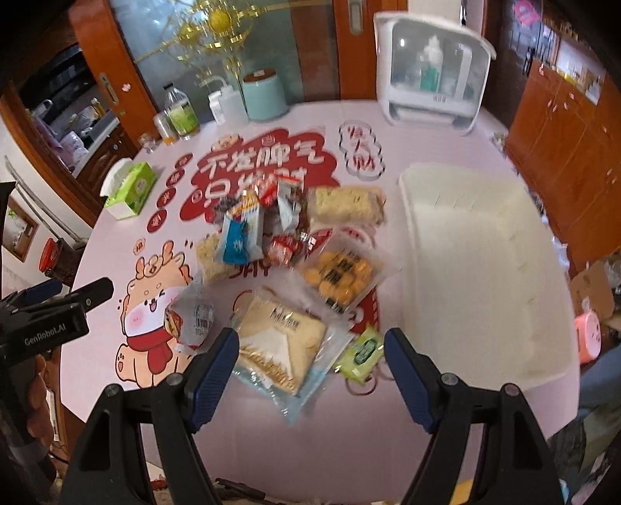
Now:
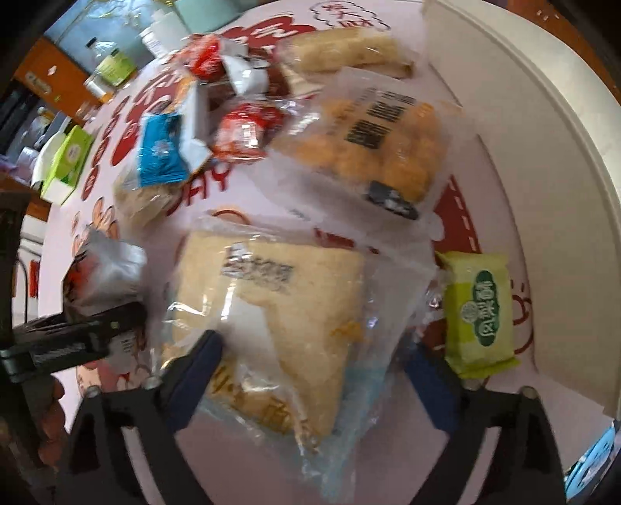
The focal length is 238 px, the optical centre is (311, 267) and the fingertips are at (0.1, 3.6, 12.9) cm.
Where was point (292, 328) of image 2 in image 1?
[294, 345]
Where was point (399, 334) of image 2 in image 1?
[333, 358]
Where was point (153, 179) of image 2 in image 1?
[230, 259]
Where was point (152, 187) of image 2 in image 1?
[229, 263]
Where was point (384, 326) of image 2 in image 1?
[329, 355]
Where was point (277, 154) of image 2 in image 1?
[296, 271]
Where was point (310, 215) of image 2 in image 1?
[305, 303]
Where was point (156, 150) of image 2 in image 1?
[235, 244]
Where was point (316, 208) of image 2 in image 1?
[308, 300]
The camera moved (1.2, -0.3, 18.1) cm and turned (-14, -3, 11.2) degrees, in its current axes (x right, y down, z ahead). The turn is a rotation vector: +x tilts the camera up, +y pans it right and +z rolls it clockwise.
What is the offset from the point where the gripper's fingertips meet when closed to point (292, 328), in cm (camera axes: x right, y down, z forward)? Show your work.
In image 1: (294, 345)
Lens distortion: too large to triangulate
Depth by eye ≈ 9.6 cm
Right of the camera = (x − centre x) × depth ÷ focal length = (292 − 311) × 9.6 ÷ 238 = -0.8 cm
Down from the camera = (y − centre y) × depth ÷ focal length = (328 − 267) × 9.6 ÷ 238 = 2.5 cm
Offset = (right, down, depth) − fingertips = (-0.8, 2.5, 9.6) − (0.1, 3.6, 12.9) = (-0.9, -1.1, -3.3) cm
Would closing now pinch that exact spot? no
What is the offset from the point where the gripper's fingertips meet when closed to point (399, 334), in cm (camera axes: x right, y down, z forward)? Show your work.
In image 1: (333, 358)
Lens distortion: too large to triangulate
Depth by eye ≈ 11.1 cm
Right of the camera ≈ 4.5 cm
Down from the camera ≈ 3.4 cm
Offset = (right, down, depth) − fingertips = (4.5, 3.4, 11.1) − (0.1, 3.6, 12.9) = (4.4, -0.2, -1.8) cm
Would closing now pinch that exact spot? maybe
